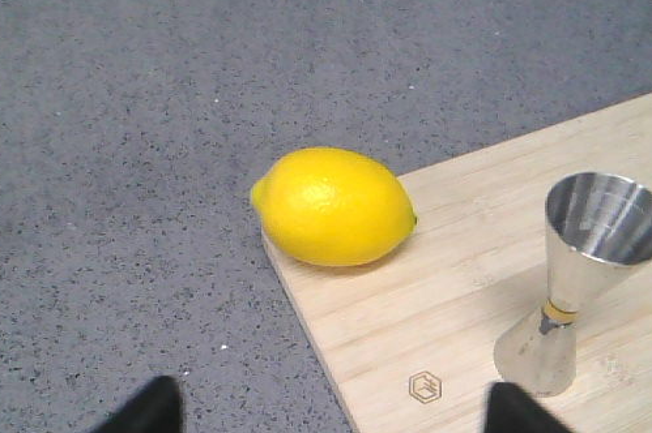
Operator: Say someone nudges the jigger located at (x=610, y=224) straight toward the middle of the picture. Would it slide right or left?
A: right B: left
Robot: B
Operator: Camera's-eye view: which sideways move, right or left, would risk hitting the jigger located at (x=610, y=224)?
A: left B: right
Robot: B
